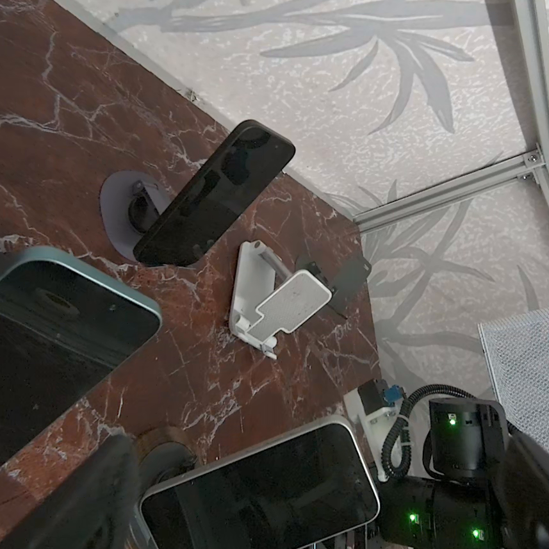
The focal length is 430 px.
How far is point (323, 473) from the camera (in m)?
0.276
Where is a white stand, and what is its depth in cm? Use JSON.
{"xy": [273, 309], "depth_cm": 46.1}
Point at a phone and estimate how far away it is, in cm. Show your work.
Pixel: (290, 494)
Edges: (156, 546), (364, 463)
Span in pixels = √((364 - 156)² + (546 - 463)²) = 224 px
Real span ≈ 14.6 cm
Depth = focal length · real span / span in pixels = 430 · 14.6 / 224 = 28.0 cm
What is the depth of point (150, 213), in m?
0.409
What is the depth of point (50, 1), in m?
0.386
